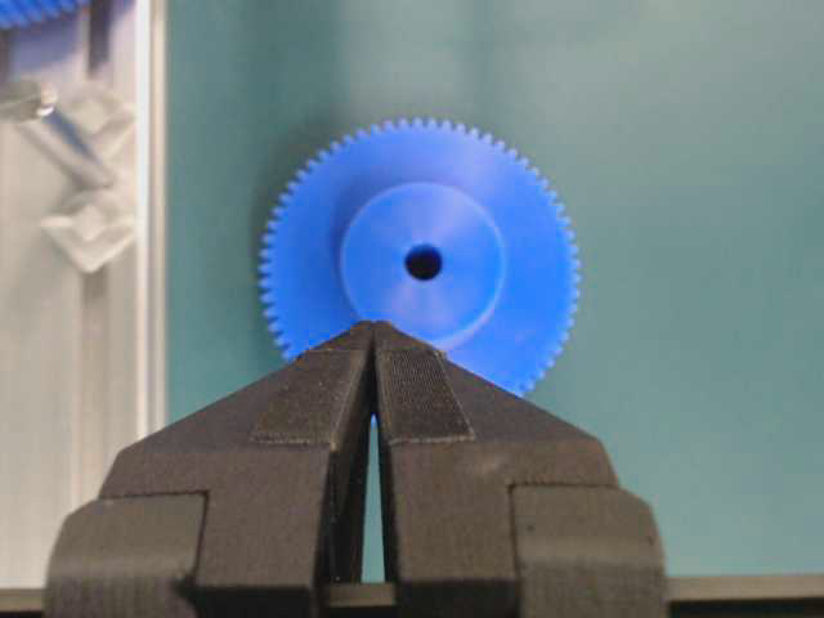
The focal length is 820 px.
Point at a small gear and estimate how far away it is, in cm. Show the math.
Pixel: (422, 263)
Edges: (267, 224), (576, 272)
Apparent size = sqrt((576 - 267)^2 + (272 - 224)^2) = 313 px
True size ≈ 10.2 cm
Depth = focal length * true size / apparent size = 820 * 10.2 / 313 = 26.7 cm
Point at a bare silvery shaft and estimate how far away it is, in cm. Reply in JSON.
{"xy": [28, 99], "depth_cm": 20.6}
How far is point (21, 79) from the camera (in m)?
0.267
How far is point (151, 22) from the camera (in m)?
0.281
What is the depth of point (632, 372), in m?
0.276
